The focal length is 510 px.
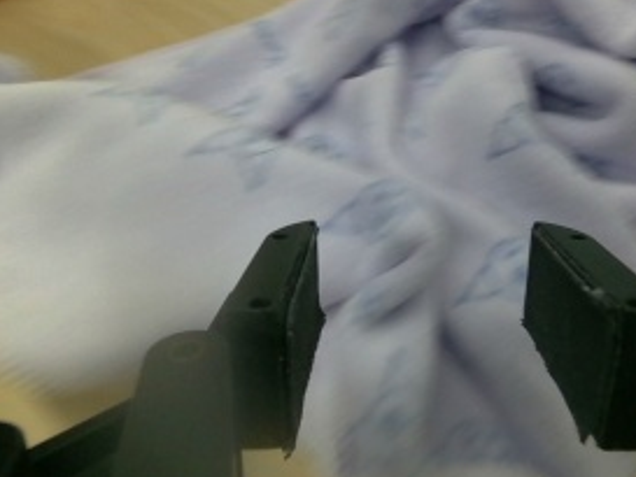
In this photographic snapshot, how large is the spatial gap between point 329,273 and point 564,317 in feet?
0.192

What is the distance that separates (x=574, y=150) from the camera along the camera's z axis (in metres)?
0.155

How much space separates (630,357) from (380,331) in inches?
2.15

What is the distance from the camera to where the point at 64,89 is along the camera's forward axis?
193 millimetres

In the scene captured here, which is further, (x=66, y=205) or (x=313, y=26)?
(x=313, y=26)

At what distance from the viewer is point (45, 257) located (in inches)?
6.63

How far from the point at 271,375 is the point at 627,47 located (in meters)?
0.150

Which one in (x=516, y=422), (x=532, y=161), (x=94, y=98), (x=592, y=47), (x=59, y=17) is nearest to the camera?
(x=516, y=422)

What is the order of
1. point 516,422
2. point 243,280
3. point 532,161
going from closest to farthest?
1. point 243,280
2. point 516,422
3. point 532,161

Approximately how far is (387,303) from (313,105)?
0.111m

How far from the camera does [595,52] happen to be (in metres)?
0.154

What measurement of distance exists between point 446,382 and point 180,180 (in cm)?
10.0

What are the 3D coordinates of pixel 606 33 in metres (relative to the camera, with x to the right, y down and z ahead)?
(0.093, -0.066, 0.152)

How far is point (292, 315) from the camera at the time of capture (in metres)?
0.074

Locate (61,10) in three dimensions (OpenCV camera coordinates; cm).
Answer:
(-15.3, -13.8, 32.2)

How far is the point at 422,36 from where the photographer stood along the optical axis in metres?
0.198

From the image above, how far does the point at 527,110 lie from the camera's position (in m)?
0.143

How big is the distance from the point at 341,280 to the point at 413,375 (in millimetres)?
30

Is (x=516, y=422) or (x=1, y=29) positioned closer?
(x=516, y=422)

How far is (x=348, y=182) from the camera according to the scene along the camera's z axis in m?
0.130

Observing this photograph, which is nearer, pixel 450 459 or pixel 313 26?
pixel 450 459

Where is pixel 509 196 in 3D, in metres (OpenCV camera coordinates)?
(0.053, -0.012, 0.136)

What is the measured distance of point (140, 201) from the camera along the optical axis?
0.165m
